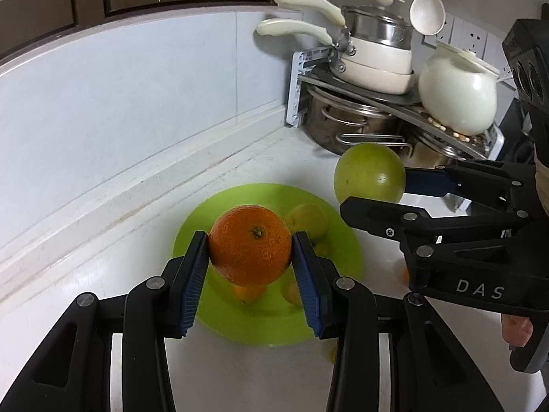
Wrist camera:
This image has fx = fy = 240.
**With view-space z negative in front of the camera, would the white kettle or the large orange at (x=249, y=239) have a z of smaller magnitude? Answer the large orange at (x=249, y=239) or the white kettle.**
The large orange

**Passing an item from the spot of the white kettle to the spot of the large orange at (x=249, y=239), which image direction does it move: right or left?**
Left

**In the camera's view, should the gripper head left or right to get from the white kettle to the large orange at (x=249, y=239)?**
Left

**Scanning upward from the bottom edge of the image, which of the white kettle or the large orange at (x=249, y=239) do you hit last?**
The white kettle

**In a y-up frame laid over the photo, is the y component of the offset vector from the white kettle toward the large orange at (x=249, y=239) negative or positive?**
Negative

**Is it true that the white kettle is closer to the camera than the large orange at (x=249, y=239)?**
No

